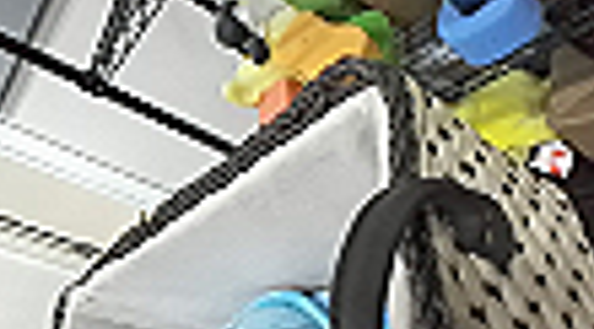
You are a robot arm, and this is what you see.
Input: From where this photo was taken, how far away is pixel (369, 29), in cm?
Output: It's roughly 82.2 centimetres from the lens.
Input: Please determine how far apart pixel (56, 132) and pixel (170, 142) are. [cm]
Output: Approximately 39.5 centimetres.
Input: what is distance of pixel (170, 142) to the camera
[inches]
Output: 65.4 inches or so.
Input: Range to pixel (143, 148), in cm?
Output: I'd say 168.8 centimetres.
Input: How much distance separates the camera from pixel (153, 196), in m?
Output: 1.931 metres, roughly.
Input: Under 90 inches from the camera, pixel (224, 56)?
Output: Yep
